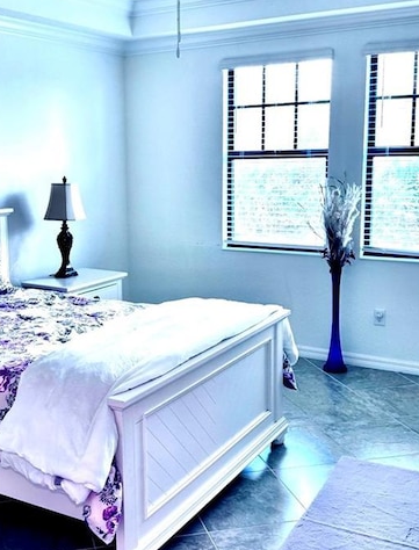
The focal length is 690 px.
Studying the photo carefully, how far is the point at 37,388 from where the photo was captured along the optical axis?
2663 mm

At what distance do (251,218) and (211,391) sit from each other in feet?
8.81

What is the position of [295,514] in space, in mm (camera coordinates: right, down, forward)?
(384, 1083, 3202)

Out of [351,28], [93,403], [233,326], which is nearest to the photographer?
[93,403]

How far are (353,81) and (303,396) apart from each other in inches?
88.9

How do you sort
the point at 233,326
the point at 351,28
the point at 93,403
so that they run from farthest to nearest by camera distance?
the point at 351,28, the point at 233,326, the point at 93,403

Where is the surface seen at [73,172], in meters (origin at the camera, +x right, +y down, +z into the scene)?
(-1.09, -0.82, 5.47)

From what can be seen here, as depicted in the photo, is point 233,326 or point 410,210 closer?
point 233,326

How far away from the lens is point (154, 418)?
2743mm

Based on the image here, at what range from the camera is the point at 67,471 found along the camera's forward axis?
251cm

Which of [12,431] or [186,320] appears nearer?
[12,431]

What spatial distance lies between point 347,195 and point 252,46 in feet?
4.61

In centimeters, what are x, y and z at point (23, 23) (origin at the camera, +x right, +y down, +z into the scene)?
(-130, -176, 474)

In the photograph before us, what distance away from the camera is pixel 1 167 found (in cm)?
479

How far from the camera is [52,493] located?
2.77 m

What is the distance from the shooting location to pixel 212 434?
10.6 ft

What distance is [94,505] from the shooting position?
2539 mm

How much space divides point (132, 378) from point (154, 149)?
3614mm

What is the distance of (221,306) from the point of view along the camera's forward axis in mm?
3701

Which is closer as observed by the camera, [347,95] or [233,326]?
[233,326]

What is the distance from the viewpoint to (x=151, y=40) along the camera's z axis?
5660mm

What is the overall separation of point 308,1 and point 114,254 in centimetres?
257

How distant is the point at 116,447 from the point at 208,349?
0.72 meters
